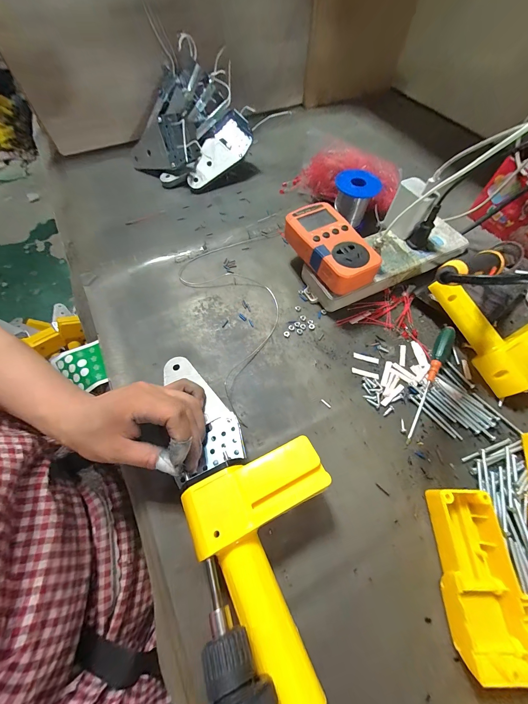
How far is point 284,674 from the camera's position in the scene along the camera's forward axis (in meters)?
0.15

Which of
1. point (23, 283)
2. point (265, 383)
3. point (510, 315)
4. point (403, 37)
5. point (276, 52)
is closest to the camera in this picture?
point (265, 383)

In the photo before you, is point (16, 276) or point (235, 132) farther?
point (16, 276)

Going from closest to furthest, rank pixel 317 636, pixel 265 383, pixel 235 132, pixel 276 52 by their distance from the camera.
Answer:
1. pixel 317 636
2. pixel 265 383
3. pixel 235 132
4. pixel 276 52

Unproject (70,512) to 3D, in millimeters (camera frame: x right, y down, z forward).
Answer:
(-179, 149, 243)

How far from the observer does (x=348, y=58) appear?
0.60 m

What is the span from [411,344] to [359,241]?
139 millimetres

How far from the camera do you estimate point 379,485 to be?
0.811ft

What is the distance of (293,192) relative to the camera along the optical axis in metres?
0.46

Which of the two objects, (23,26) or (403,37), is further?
(403,37)

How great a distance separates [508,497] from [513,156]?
0.44 metres

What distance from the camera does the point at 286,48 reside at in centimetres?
51.4

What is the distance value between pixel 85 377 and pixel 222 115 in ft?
1.57

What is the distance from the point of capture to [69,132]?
512 mm

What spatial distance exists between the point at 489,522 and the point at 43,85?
853 mm

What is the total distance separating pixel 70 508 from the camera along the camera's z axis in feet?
0.80

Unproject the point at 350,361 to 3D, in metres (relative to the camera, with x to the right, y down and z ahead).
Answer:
(0.103, 0.011, 0.310)

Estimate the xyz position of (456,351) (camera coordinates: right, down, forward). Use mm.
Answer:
(234, 0, 317)

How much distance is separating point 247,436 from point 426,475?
179mm

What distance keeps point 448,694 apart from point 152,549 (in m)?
0.25

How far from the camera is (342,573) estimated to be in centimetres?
21.6

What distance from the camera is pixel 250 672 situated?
14.2cm

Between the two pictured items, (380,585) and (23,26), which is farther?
(23,26)
